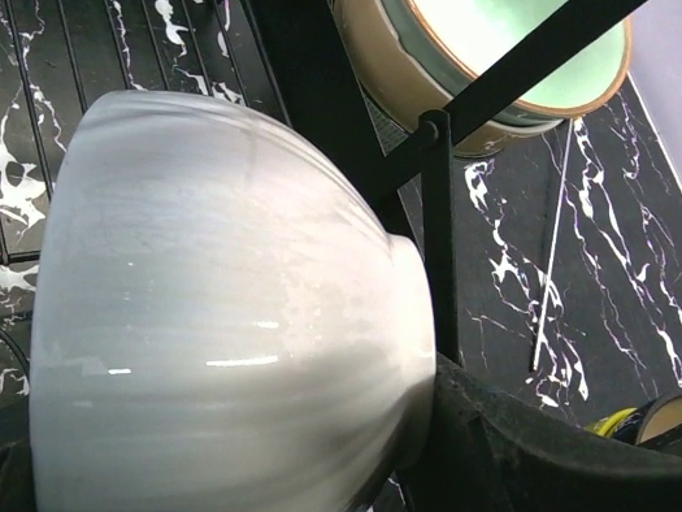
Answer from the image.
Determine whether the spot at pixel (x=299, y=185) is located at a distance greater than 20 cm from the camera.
No.

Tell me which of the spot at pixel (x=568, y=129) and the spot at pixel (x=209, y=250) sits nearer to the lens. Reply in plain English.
The spot at pixel (x=209, y=250) is closest.

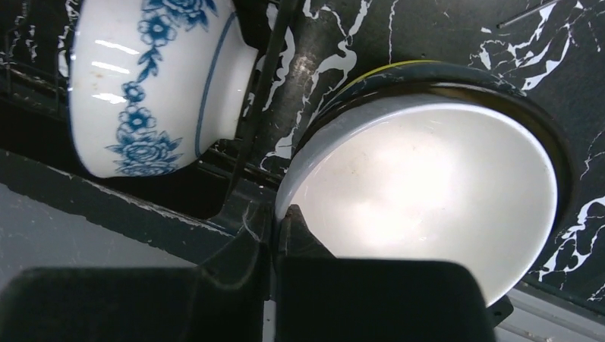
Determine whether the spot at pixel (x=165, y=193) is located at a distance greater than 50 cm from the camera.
No.

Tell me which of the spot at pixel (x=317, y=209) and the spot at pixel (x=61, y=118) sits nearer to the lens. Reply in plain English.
The spot at pixel (x=317, y=209) is closest.

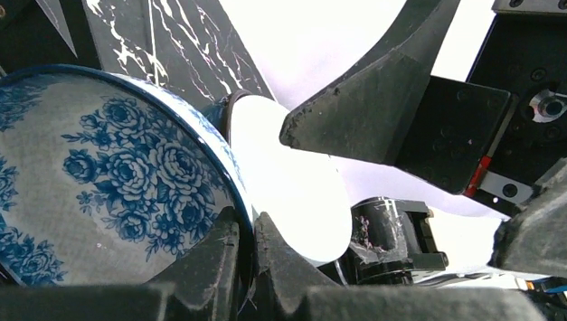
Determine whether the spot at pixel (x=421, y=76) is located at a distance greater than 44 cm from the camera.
No.

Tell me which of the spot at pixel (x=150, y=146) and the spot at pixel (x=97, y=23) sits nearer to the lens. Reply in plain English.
The spot at pixel (x=150, y=146) is closest.

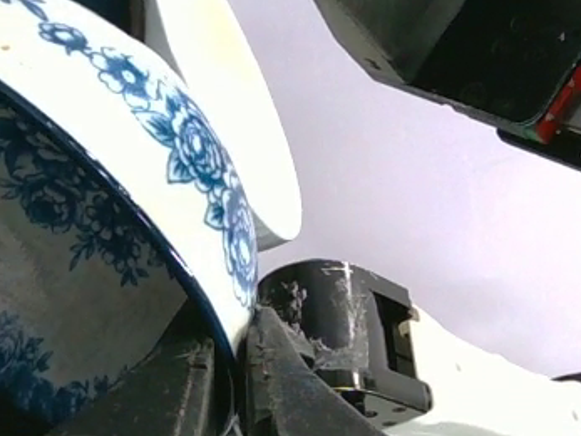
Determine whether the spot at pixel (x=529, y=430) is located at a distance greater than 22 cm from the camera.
Yes.

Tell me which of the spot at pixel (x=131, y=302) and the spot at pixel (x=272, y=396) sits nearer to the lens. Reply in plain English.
The spot at pixel (x=272, y=396) is closest.

